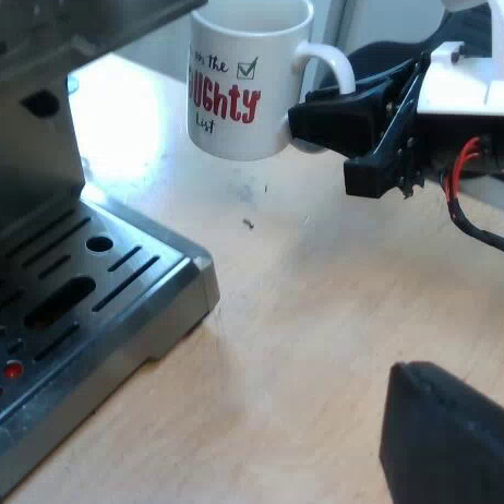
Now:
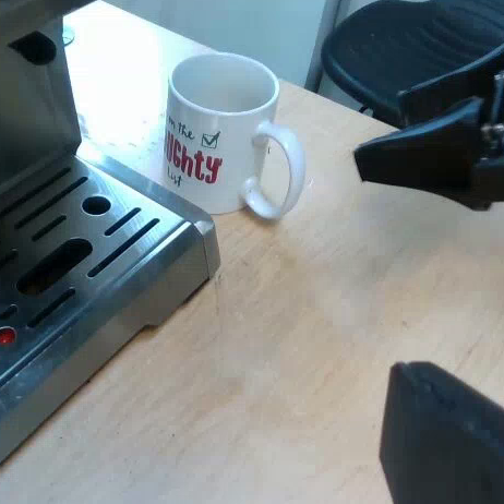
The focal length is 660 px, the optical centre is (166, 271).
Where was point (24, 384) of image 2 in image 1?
[31, 416]
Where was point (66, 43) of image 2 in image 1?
[70, 91]
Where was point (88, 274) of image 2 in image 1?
[92, 309]
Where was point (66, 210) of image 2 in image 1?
[70, 249]
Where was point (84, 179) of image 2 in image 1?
[87, 219]
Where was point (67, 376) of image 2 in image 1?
[72, 408]
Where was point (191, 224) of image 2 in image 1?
[190, 260]
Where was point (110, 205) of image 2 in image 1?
[113, 244]
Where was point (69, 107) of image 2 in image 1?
[73, 153]
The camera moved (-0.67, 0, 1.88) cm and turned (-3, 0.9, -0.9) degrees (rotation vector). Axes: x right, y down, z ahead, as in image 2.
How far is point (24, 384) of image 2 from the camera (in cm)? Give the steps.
Match in image 1: (31, 416)
Lens distortion: small
With the camera's turn undone = (31, 416) rotated by (3, -0.9, 0.9) degrees = (20, 378)
Disparity in y = 378 - 384 = -6 px, too small to triangulate
Estimated depth ≈ 34.1 cm
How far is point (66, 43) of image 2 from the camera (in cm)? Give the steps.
Match in image 1: (70, 91)
Lens distortion: small
With the camera's turn undone = (70, 91) rotated by (3, -0.9, 0.9) degrees = (61, 51)
Disparity in y = 51 - 43 = 8 px, too small to triangulate
Estimated depth ≈ 68.3 cm
